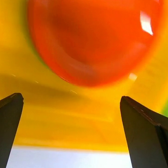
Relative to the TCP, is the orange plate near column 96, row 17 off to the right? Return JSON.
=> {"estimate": true}
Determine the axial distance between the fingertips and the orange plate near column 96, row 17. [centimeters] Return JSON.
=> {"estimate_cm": 11.5}
